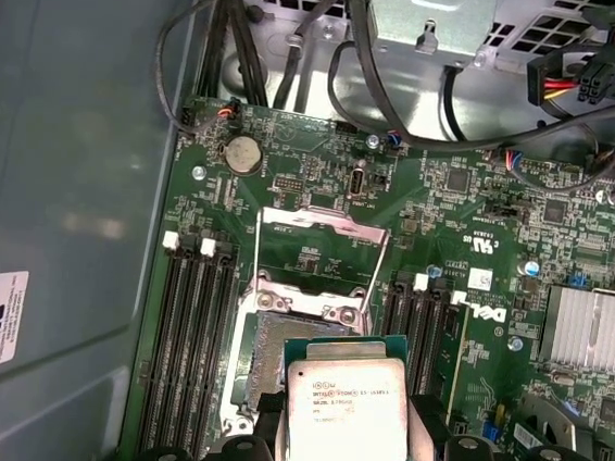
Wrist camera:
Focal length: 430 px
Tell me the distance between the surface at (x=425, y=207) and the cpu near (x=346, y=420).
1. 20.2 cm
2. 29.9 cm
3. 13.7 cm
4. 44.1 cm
3
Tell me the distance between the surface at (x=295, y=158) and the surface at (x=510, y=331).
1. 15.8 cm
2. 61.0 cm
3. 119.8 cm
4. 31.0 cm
1
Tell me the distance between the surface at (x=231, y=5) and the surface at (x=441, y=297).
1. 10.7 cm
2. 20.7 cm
2
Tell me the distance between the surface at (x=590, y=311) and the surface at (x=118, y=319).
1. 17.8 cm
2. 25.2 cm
2
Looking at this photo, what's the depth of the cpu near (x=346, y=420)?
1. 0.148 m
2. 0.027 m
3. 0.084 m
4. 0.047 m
1
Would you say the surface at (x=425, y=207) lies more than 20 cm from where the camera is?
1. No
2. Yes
2
